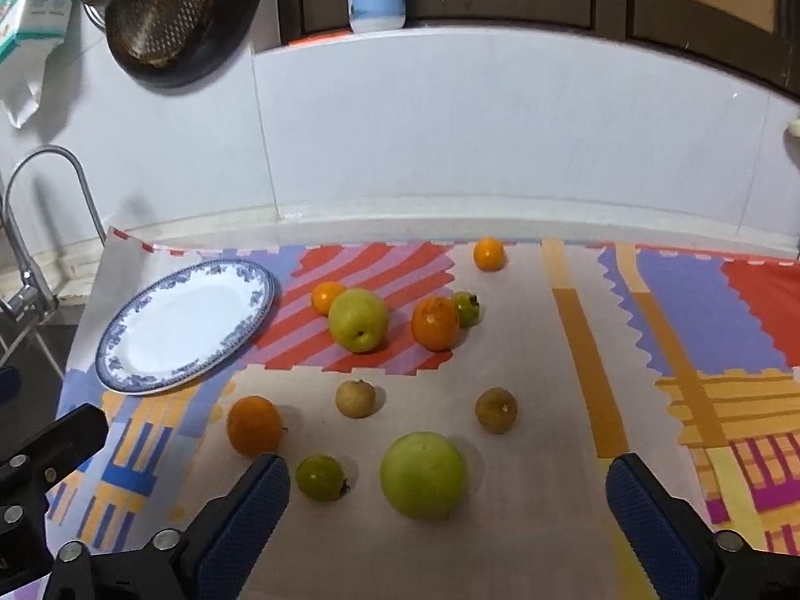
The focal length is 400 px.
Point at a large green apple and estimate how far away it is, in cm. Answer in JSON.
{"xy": [422, 473], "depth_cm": 19.7}
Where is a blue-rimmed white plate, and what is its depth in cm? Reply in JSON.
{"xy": [189, 321], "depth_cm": 35.4}
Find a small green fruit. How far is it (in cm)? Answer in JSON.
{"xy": [318, 475], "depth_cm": 20.9}
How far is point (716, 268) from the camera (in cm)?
40.7
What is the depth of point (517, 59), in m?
0.313
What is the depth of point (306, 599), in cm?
16.9
